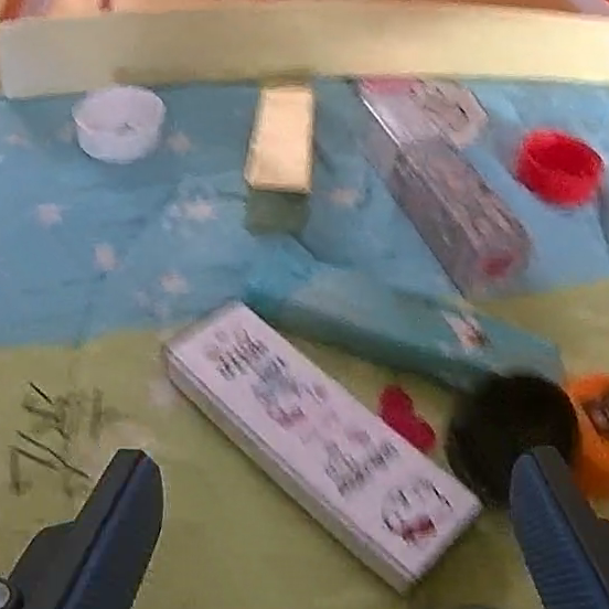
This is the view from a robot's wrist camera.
Need depth of the white box from the camera. Round it. -> Depth: 0.14 m.
The white box less wide than 0.012 m? Answer yes or no. -> No
